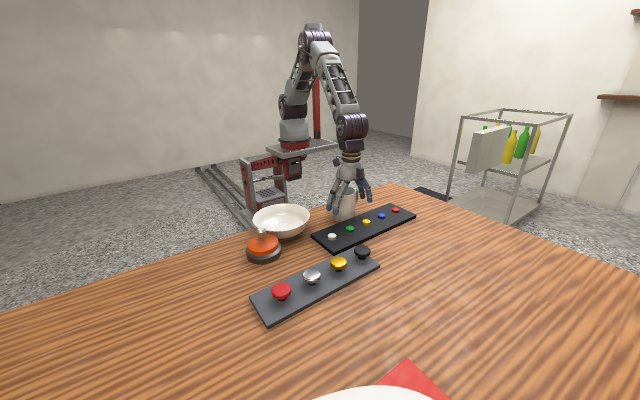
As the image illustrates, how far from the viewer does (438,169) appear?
140.68 inches

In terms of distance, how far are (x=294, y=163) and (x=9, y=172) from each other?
3462 millimetres

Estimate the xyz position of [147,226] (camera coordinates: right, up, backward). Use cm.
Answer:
(-155.1, -23.8, -240.2)

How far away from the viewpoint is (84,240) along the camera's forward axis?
7.284 ft

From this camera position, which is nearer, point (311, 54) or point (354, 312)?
point (354, 312)

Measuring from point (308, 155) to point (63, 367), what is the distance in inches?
157.14

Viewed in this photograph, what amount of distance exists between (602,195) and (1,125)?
5.913 metres

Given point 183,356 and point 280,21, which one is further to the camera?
point 280,21

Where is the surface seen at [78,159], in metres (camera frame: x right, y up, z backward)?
(-2.842, 0.477, -3.144)

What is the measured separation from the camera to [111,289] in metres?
0.650

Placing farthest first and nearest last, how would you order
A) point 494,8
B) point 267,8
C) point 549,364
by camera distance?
point 267,8, point 494,8, point 549,364

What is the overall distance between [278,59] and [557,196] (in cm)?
394.9

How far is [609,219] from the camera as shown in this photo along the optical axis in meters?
2.317

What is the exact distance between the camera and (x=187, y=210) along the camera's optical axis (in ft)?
8.753

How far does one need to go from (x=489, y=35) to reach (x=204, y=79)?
11.382ft

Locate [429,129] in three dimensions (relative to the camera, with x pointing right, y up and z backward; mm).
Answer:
(1550, 998, -3782)

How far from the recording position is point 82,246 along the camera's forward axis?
7.027 feet

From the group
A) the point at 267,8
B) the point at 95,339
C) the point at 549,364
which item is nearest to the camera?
the point at 549,364

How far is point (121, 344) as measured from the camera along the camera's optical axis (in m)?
0.516

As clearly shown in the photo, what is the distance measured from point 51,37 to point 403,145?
4.723 metres

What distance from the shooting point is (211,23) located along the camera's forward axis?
11.242 ft

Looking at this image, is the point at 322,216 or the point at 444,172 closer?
the point at 322,216

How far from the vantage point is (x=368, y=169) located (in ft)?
11.949
